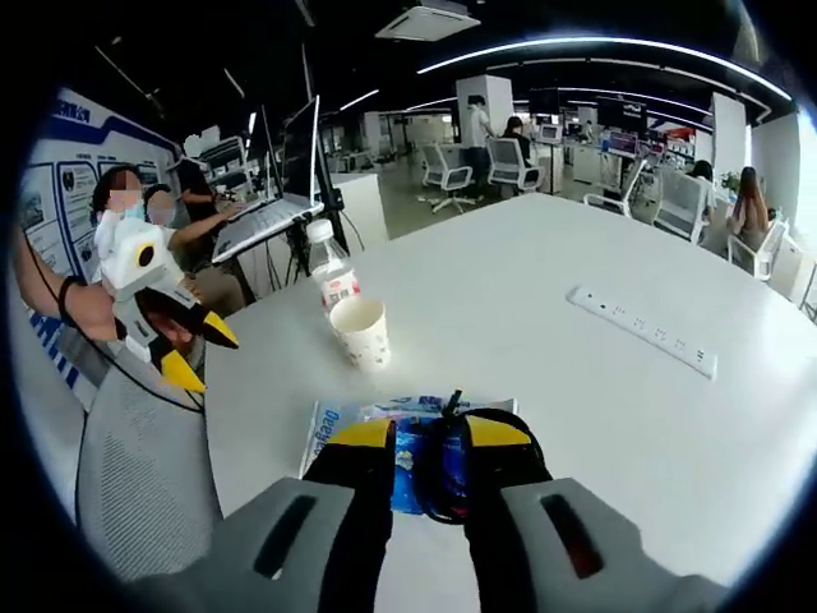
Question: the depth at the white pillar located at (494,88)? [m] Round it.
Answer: ~3.7 m

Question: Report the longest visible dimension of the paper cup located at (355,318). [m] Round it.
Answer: ~0.1 m

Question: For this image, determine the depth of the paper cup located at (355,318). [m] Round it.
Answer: ~0.3 m

